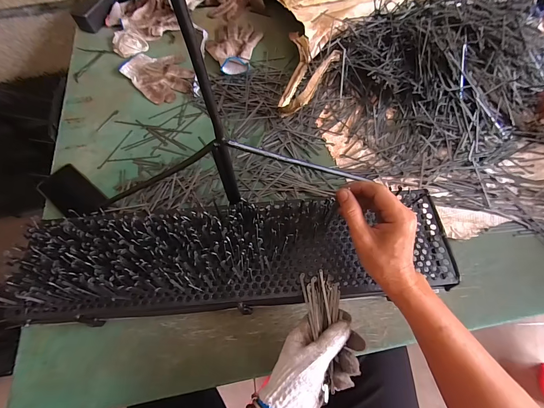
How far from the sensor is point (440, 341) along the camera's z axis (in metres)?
0.28

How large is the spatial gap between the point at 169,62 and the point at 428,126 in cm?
61.4

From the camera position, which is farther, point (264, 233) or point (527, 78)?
point (527, 78)

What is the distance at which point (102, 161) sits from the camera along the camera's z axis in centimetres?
58.3

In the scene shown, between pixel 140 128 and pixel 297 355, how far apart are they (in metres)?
0.55

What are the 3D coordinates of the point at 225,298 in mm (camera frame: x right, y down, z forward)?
(-62, 127, 377)

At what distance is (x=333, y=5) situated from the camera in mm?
779

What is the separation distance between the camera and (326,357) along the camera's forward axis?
12.22 inches

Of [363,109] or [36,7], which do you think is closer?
[363,109]

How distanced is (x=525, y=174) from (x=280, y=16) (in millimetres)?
685

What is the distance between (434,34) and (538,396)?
1.15 meters

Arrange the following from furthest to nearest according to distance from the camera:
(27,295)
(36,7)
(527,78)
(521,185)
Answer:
1. (36,7)
2. (527,78)
3. (521,185)
4. (27,295)

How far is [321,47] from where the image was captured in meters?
0.67

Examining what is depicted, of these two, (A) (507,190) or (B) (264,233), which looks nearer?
(B) (264,233)

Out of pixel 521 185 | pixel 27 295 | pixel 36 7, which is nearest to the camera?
pixel 27 295

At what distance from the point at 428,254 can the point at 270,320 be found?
0.25m

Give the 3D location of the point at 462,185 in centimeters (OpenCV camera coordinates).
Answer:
(35.8, -3.5, 52.9)

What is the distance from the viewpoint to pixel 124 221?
1.251ft

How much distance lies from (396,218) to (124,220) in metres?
0.34

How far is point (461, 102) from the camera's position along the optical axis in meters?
0.58

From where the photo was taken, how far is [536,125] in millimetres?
582

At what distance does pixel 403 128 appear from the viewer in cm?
58.5

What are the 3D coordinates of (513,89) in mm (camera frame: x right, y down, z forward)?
(501, -239, 584)
